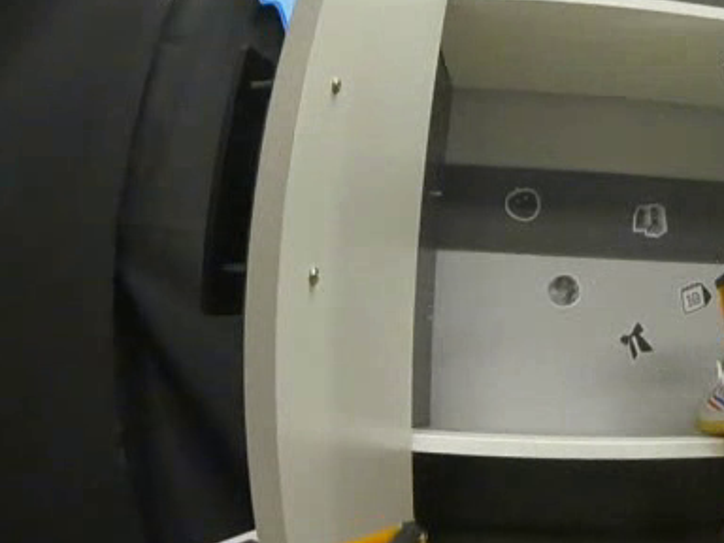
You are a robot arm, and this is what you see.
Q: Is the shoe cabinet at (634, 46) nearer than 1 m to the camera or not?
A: Yep.
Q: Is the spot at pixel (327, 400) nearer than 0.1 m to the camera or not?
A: Nope.
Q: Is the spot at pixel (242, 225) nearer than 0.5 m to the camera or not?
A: Yep.
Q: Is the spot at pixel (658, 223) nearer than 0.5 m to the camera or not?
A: Nope.
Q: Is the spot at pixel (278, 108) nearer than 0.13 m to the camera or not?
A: Nope.
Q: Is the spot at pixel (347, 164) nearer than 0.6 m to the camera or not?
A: Yep.
